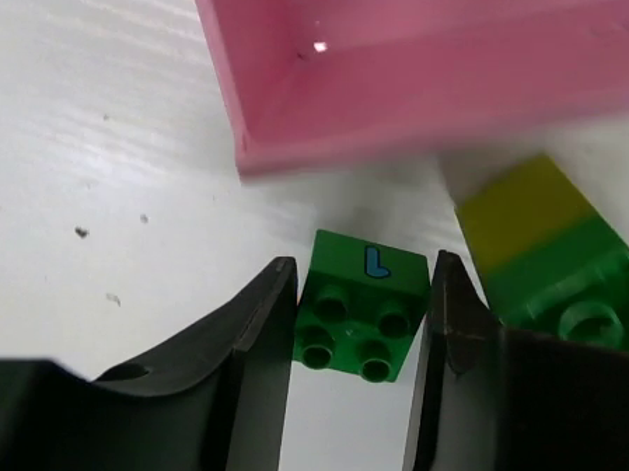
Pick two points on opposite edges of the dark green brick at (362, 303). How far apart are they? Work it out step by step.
Real size ≈ 3.5 cm
Endpoints: (347, 371), (377, 244)
Size in pixels = √((377 - 347)² + (371 - 244)²) = 130 px
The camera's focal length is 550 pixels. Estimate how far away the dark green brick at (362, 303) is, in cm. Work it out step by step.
Depth = focal length × real size / size in pixels = 550 × 3.5 / 130 = 14.8 cm
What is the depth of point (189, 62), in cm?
15.4
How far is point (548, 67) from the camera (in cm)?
9.9
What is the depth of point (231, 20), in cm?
9.1
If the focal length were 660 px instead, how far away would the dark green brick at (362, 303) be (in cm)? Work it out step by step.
Depth = focal length × real size / size in pixels = 660 × 3.5 / 130 = 17.8 cm
